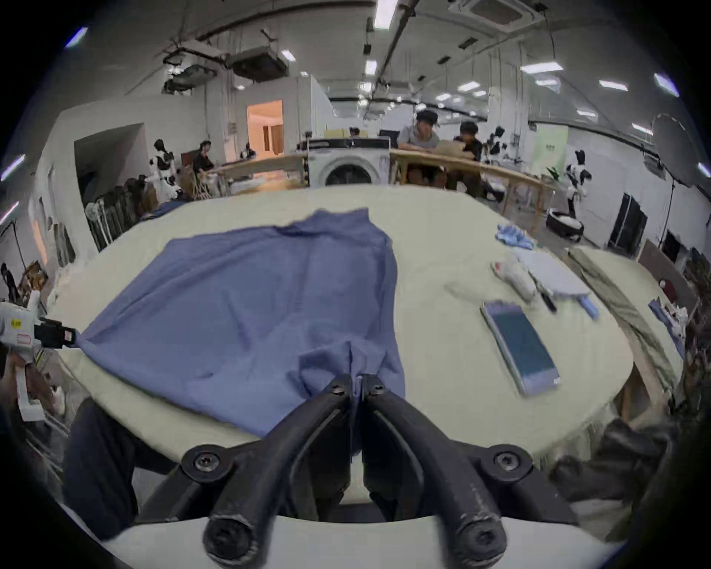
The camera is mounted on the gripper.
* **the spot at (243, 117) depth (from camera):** 4.302 m.
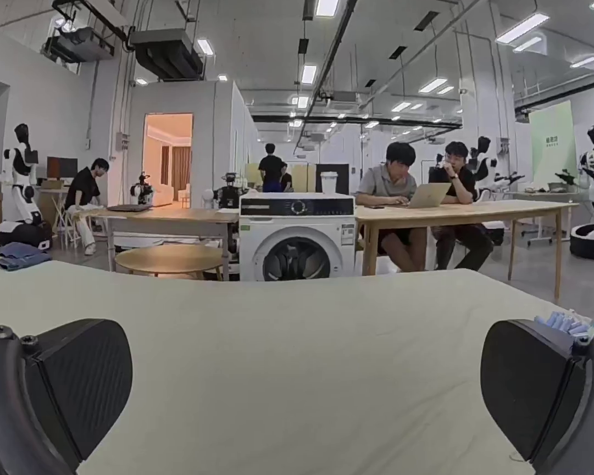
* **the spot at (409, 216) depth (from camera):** 1.616 m.
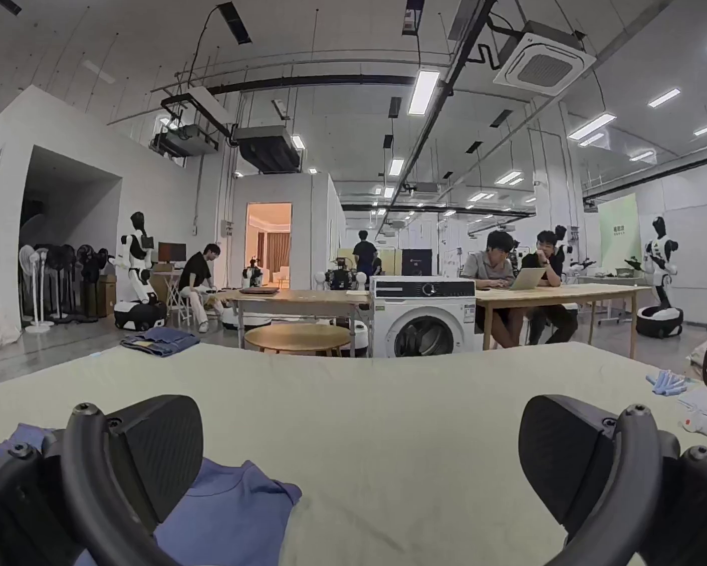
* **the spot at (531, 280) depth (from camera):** 1.926 m.
